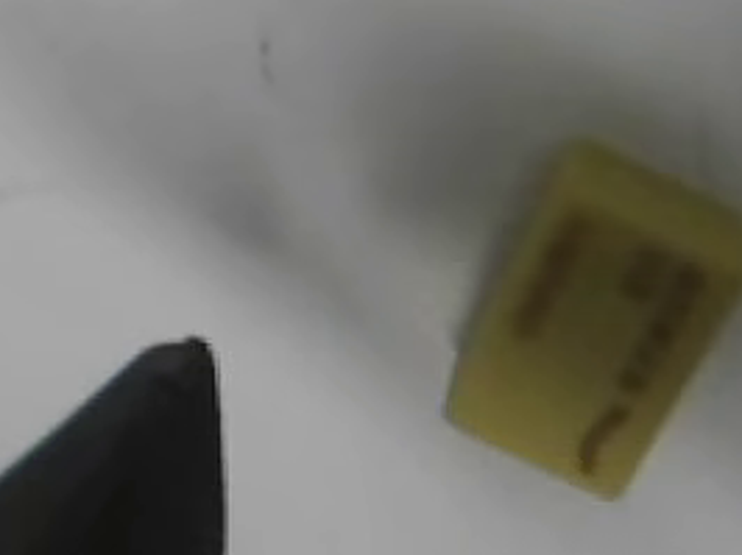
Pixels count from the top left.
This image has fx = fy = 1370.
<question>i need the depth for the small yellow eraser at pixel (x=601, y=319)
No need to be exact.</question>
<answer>Approx. 6 inches.</answer>
